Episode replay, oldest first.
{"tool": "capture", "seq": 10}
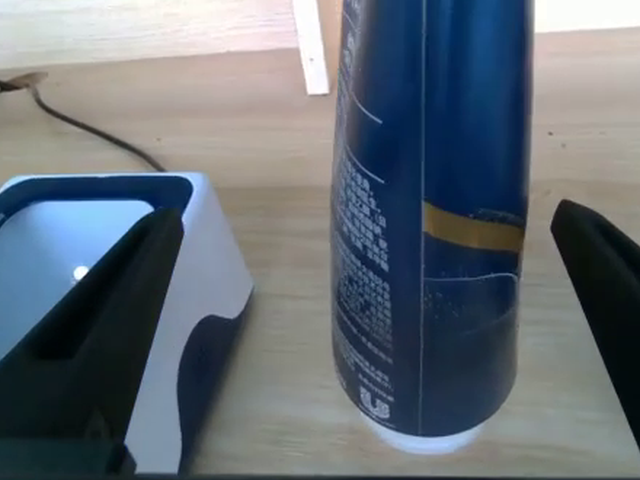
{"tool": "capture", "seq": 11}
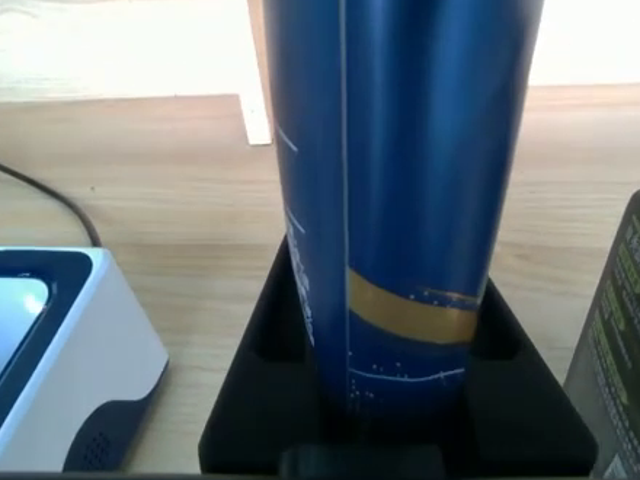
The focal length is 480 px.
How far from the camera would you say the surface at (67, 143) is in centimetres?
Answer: 39.1 centimetres.
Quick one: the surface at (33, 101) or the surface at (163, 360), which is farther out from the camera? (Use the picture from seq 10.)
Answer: The surface at (33, 101).
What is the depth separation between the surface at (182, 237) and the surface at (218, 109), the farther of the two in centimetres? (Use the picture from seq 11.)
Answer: 12.5 centimetres.
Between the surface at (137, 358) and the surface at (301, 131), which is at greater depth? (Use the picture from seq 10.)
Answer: The surface at (301, 131).
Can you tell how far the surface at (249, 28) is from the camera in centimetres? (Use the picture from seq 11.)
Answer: 28.9 centimetres.
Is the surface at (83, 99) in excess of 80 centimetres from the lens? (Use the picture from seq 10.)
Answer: No.
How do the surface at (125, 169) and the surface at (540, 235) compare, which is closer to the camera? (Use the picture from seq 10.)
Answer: The surface at (540, 235).
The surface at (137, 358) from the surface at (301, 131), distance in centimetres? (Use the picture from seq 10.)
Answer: 24.0 centimetres.
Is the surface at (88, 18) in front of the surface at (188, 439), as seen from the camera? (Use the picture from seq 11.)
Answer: No.
